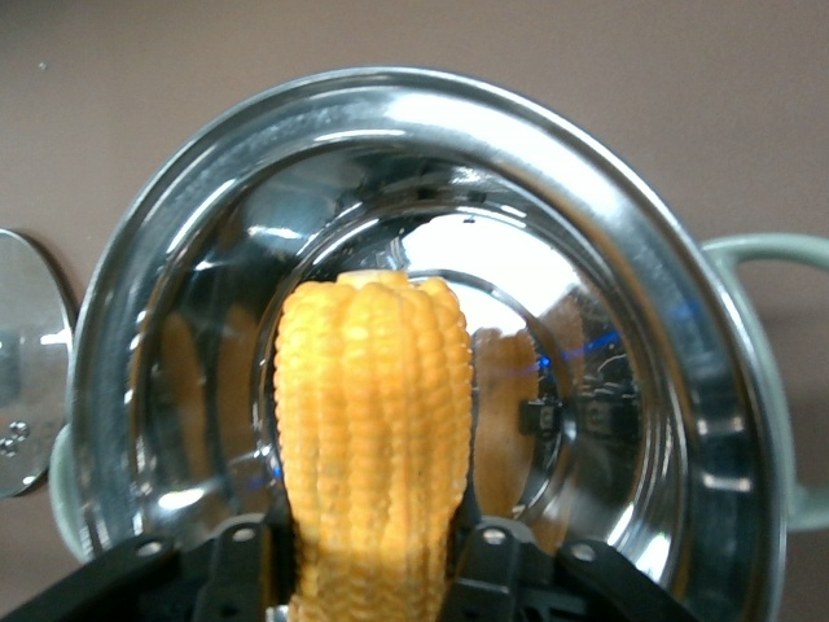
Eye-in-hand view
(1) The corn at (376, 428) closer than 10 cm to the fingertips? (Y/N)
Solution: Y.
